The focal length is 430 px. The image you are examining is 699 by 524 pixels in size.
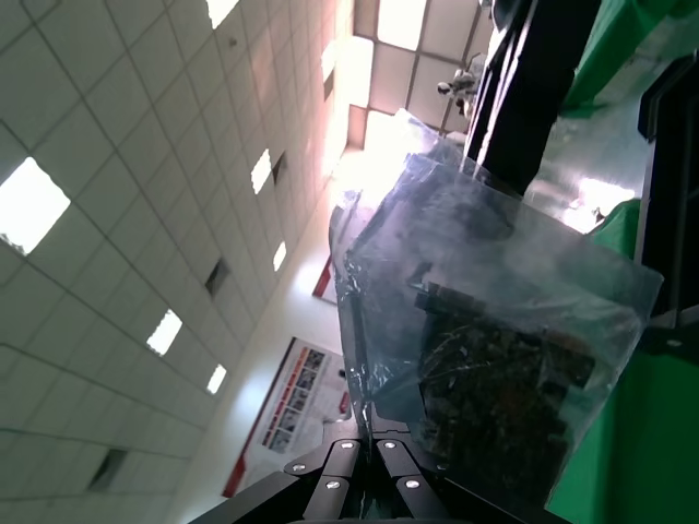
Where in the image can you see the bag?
(481, 328)

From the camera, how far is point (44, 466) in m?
4.160

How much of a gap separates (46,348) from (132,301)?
102.3cm

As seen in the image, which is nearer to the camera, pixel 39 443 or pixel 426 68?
pixel 39 443

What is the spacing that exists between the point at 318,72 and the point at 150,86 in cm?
414.8

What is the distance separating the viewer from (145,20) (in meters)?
3.516

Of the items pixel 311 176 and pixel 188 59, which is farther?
pixel 311 176

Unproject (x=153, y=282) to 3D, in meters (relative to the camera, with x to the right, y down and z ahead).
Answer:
(-2.205, 0.252, 4.873)

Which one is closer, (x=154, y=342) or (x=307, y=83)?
(x=154, y=342)

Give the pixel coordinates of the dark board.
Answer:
(492, 383)

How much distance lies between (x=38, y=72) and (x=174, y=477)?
21.901 ft

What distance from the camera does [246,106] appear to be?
18.061ft

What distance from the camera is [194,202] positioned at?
513.8 centimetres

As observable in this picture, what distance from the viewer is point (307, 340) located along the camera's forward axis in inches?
332.40

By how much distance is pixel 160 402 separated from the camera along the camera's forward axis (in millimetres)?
5950

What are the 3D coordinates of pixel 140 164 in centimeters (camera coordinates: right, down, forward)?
(-195.0, -90.7, 402.6)

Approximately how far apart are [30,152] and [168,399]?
4.245 metres

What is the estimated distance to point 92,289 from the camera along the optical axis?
13.061 feet

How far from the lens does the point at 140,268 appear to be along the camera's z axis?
457.0 centimetres
